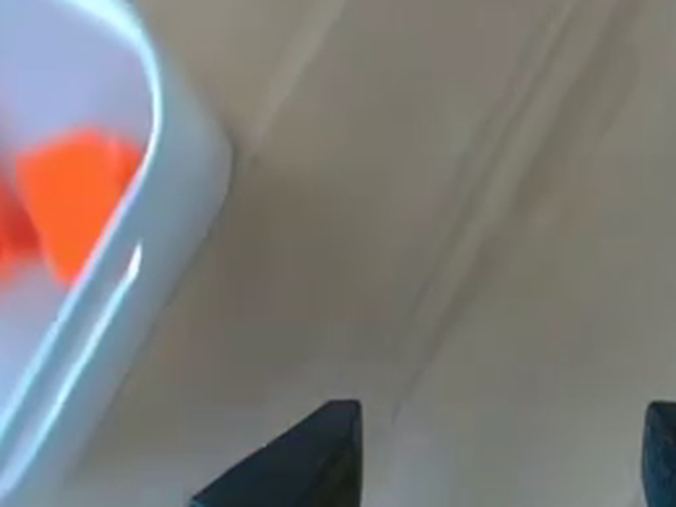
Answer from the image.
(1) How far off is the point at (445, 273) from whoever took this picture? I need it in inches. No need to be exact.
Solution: 9
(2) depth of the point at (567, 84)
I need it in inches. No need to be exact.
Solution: 9
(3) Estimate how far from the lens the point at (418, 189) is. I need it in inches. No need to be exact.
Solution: 9
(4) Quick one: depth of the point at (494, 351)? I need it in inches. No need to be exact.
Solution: 9
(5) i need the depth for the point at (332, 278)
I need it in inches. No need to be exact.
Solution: 9
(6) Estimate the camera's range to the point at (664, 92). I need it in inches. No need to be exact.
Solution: 8
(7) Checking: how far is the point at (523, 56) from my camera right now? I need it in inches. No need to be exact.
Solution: 9
